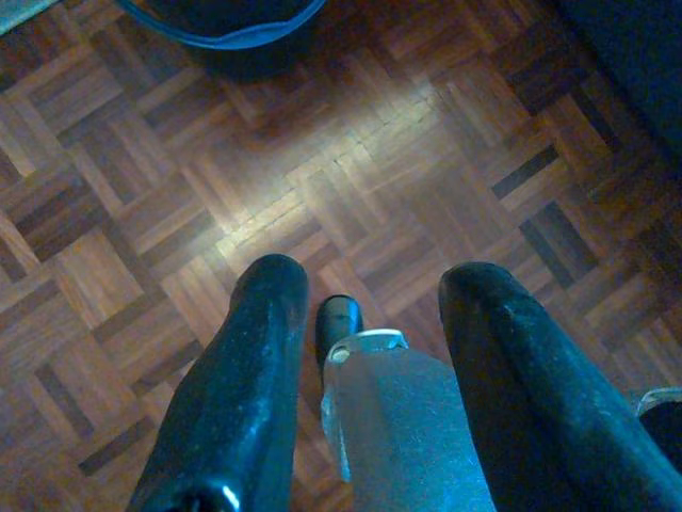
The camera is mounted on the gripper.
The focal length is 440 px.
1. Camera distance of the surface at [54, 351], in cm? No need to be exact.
about 64 centimeters
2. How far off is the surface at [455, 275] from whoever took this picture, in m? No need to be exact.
about 0.10 meters
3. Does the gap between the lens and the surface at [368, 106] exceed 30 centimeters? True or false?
true
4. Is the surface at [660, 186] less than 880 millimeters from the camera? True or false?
true
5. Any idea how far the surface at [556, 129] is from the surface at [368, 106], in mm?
about 294 millimeters
